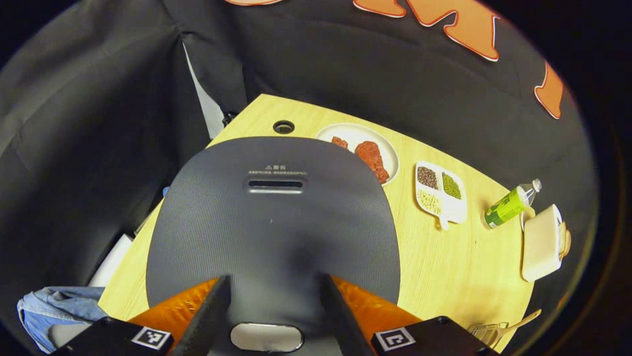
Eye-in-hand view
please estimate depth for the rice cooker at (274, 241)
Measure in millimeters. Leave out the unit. 153
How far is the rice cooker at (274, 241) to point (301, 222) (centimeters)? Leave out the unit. 2.8
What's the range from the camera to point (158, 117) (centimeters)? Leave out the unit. 64.5
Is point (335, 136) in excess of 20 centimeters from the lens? Yes
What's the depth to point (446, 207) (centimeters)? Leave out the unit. 42.9
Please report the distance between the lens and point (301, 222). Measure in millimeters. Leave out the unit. 165
